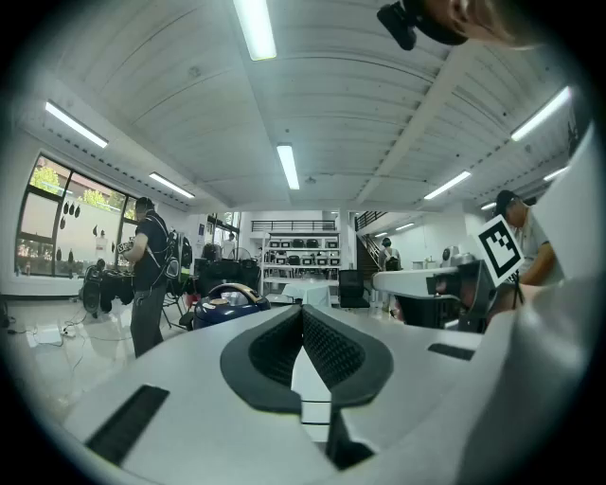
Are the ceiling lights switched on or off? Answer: The ceiling lights are switched on.
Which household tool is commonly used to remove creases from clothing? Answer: A clothes iron
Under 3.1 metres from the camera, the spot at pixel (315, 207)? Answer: no
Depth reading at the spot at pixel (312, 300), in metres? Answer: 2.40 metres from the camera.
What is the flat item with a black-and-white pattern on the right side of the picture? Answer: It is a square printed marker with a black-and-white pattern.
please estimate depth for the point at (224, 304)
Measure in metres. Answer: Somewhere near 0.38 metres.
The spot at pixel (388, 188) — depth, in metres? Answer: Around 3.10 metres.
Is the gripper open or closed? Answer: The gripper is closed, with the tips of its two fingers meeting.
